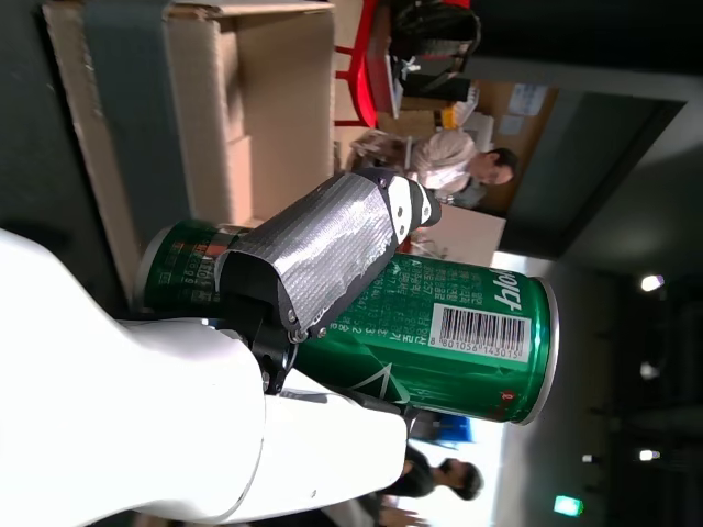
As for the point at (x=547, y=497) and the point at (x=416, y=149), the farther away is the point at (x=547, y=497).
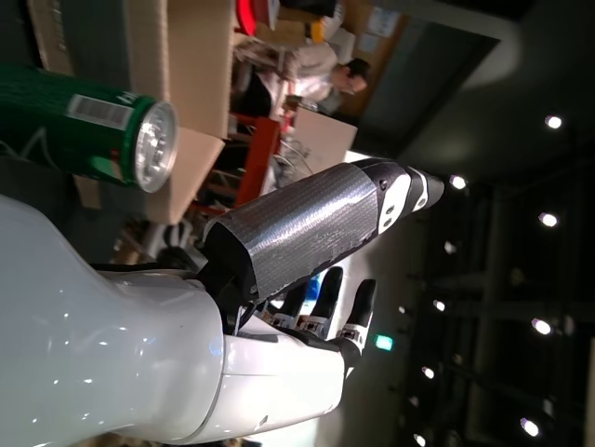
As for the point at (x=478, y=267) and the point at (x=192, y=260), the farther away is the point at (x=478, y=267).
